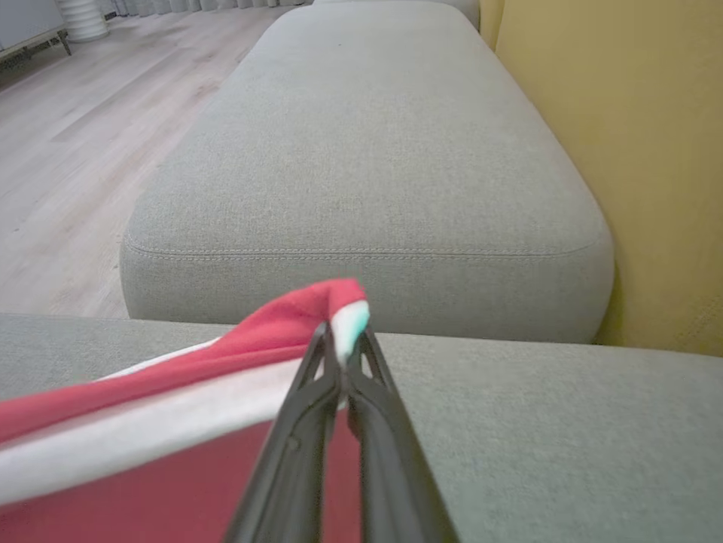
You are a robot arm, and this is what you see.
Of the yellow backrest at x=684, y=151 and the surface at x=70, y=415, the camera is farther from the yellow backrest at x=684, y=151.
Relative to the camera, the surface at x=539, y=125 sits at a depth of fifty-three centimetres.
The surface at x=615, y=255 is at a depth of forty-two centimetres.
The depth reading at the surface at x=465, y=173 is forty-two centimetres.
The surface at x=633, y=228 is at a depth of forty-one centimetres.
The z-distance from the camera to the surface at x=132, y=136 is one hundred thirty-five centimetres.
